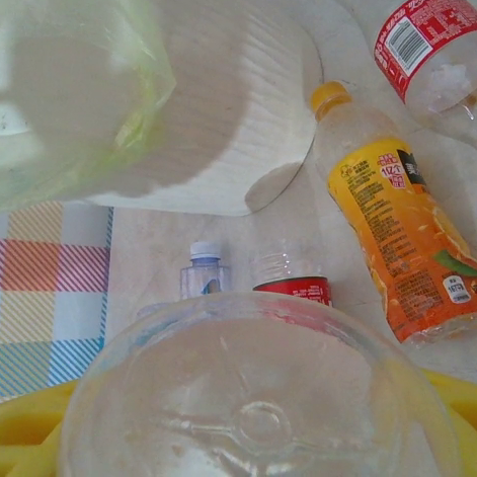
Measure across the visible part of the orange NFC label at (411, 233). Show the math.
Real size ≈ 11.9 cm
Opposite edges: (371, 144), (450, 319)
Size in the image = √((450 - 371)² + (319 - 144)²) = 192 px
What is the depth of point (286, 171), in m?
0.38
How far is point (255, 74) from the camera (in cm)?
30.8
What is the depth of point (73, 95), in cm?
22.4
